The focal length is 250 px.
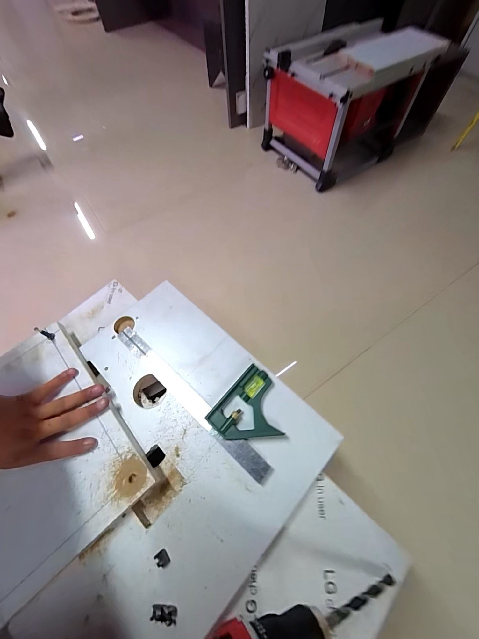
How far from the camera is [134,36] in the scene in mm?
1562

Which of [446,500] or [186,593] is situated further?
[446,500]

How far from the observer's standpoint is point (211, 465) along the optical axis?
1.076 feet

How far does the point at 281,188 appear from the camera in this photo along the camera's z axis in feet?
3.316

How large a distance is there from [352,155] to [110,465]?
121.6cm

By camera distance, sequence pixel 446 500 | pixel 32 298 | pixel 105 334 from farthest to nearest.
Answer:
pixel 32 298, pixel 446 500, pixel 105 334

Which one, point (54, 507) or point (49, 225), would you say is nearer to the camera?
point (54, 507)

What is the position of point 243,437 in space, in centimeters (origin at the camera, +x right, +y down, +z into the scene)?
(0.5, 15.4, 32.7)

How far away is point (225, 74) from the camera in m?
1.164

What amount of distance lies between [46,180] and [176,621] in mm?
1301

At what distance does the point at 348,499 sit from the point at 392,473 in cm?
44.2

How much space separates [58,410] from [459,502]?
0.839 meters

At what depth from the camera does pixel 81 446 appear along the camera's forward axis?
31.6 cm

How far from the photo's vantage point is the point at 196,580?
281mm

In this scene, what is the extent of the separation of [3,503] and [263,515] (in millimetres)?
316

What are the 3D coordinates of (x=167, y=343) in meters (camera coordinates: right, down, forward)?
(-0.118, 0.040, 0.411)

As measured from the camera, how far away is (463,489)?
1.930 ft

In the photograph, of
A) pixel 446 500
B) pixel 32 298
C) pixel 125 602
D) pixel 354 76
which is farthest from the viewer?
pixel 32 298

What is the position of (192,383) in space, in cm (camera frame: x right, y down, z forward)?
(-7.1, 9.6, 37.7)

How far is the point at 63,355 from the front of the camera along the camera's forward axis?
381 millimetres

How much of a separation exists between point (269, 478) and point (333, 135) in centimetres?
92.8

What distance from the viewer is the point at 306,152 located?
2.910 feet

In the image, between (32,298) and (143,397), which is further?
(32,298)
